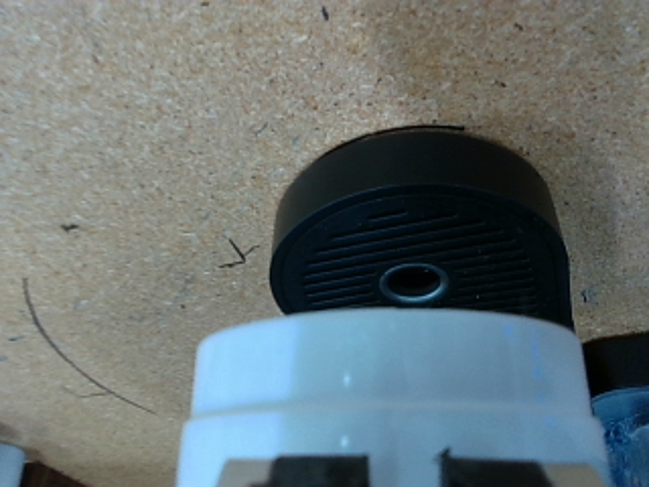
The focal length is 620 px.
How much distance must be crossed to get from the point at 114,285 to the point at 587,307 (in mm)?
237

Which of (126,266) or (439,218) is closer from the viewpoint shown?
(439,218)

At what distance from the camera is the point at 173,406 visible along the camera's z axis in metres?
0.42

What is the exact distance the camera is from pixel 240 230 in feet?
0.91

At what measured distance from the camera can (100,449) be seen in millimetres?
483

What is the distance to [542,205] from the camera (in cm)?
22.5

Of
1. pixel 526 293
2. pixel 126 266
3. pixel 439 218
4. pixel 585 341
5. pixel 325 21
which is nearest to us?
pixel 325 21

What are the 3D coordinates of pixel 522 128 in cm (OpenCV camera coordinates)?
(6.8, -4.1, 22.8)

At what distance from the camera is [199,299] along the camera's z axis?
12.58 inches

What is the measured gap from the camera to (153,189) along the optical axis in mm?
258

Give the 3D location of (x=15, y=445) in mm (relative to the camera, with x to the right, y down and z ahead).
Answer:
(-247, 157, 481)

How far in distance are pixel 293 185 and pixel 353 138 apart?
3.1cm

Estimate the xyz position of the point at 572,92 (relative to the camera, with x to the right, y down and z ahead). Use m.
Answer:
(0.082, -0.052, 0.215)

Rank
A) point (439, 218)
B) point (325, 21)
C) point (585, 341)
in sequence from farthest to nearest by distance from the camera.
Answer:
1. point (585, 341)
2. point (439, 218)
3. point (325, 21)

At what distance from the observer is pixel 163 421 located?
439 millimetres

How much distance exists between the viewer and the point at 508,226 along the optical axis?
0.22 m

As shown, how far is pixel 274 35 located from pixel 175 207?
9.6 cm

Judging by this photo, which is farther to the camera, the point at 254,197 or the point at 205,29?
the point at 254,197

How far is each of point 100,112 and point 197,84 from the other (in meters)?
0.04

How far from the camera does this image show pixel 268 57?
20.7 cm

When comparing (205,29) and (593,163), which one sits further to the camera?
(593,163)

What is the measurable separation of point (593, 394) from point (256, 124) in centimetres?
22.7

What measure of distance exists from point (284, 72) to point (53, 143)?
3.82 inches
